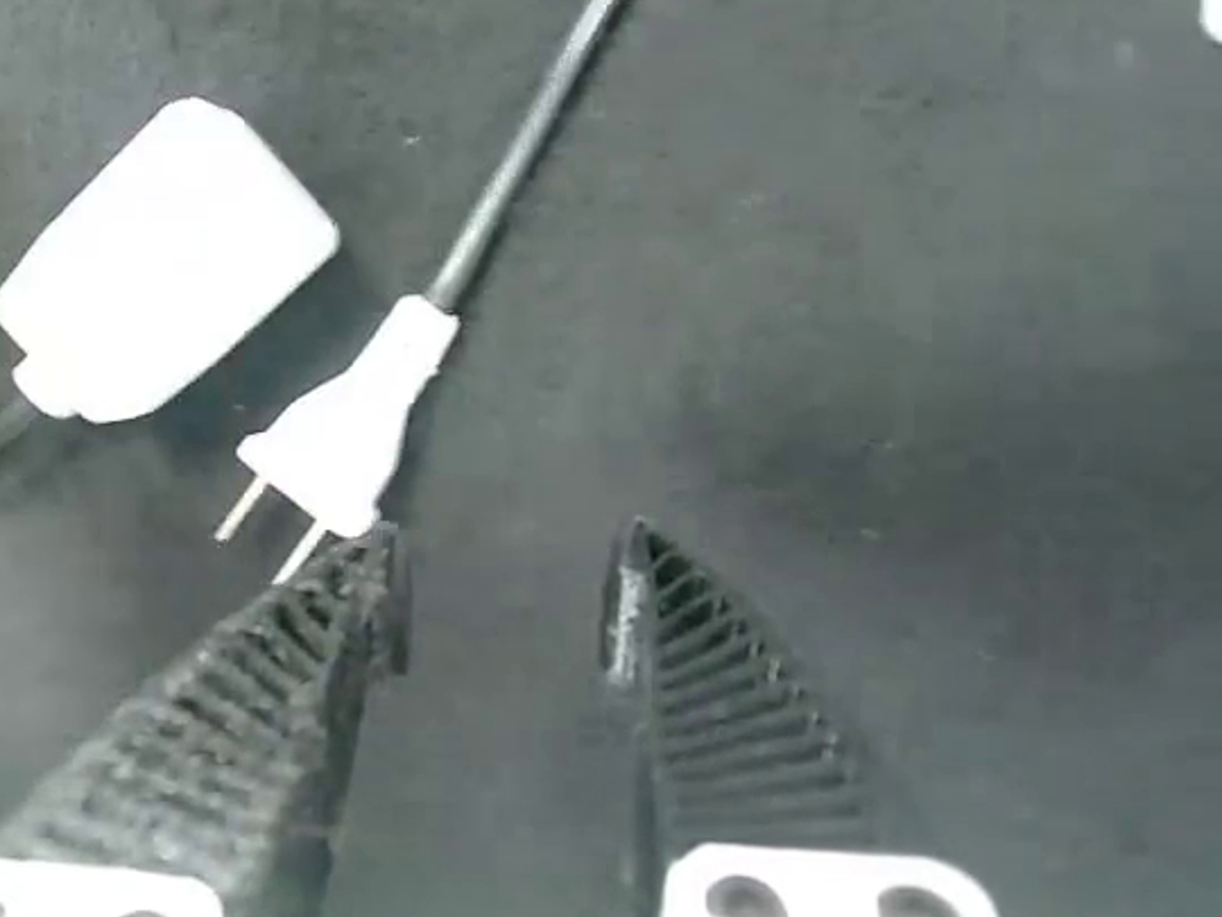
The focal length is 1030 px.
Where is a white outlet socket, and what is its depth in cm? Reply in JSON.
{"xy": [161, 256], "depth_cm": 15.7}
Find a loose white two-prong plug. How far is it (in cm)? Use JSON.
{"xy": [338, 429], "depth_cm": 16.6}
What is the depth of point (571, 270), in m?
0.17
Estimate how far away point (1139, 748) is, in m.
0.16
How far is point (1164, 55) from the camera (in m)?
0.15
